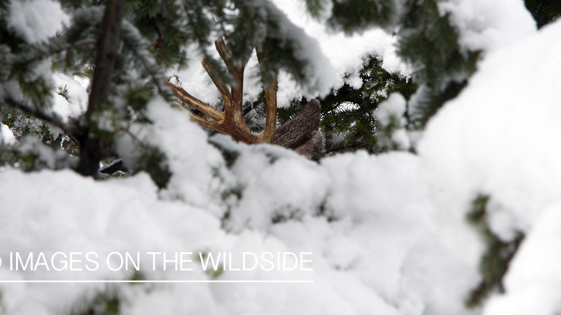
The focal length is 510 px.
**Question:** In this image, is the deer antler at [231, 102] over 2.1 m away from the camera?
**Answer:** no

**Question:** Give me the range from the camera to pixel [447, 218]. Give it in m. Reply in plain English.
**Answer:** In camera coordinates, pixel [447, 218] has a depth of 0.375 m.

**Question:** how much farther is pixel [301, 213] compared to pixel [513, 121]
Give it in m. Reply in plain English.
**Answer:** Along the viewing axis, pixel [301, 213] lies beyond pixel [513, 121] by 0.142 m.

**Question:** Distance of pixel [0, 227] from the lens, in m? Reply in plain English.
**Answer:** Looking through the camera, pixel [0, 227] is about 0.396 m away.

**Question:** Please compute the straight-line distance between pixel [447, 218] and the deer antler at [231, 102]. Give it in m. Reply in plain English.
**Answer:** The actual distance between pixel [447, 218] and the deer antler at [231, 102] is close to 1.070 m.

